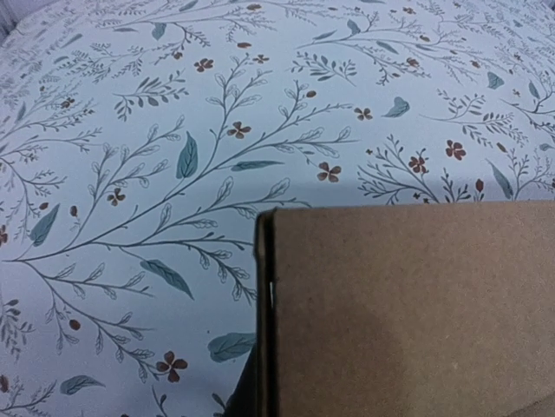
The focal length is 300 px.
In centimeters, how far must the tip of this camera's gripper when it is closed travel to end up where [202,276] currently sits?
6.4

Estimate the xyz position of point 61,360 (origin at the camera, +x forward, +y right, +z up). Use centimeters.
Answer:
(11.9, -11.9, -8.7)

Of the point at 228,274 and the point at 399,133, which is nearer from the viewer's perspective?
the point at 228,274

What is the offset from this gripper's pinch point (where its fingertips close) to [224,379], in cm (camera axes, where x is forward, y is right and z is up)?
(2.7, -2.4, -2.8)

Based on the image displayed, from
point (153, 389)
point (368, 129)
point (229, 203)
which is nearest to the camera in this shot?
point (153, 389)

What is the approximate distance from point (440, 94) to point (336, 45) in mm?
95

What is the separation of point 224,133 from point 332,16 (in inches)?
6.98

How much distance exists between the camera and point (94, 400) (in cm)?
11.1

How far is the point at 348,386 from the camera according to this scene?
0.039m

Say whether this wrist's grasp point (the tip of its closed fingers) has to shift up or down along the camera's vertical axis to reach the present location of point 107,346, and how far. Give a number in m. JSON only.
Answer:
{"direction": "down", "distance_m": 0.021}

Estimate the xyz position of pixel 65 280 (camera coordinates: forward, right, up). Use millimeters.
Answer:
(140, -123, -44)

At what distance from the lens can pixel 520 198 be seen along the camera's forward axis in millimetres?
156

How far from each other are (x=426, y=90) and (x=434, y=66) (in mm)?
40

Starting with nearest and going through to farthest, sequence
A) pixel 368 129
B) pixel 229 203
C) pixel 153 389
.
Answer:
1. pixel 153 389
2. pixel 229 203
3. pixel 368 129

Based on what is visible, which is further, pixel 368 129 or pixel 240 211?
pixel 368 129

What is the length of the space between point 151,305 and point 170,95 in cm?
14.6

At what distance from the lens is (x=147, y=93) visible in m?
0.202

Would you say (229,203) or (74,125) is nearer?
(229,203)

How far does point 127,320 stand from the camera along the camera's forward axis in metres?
0.131

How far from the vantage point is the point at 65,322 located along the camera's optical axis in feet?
0.424

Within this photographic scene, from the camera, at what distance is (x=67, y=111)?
202 millimetres

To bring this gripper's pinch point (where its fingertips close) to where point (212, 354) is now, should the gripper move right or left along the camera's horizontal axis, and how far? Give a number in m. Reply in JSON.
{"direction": "left", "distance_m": 0.029}

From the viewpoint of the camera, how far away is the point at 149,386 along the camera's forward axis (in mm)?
117

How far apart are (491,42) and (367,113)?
0.232m

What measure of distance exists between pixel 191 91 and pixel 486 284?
20.9 centimetres

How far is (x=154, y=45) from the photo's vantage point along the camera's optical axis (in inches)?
9.17

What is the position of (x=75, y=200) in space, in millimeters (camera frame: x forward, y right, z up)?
(163, -130, 3)
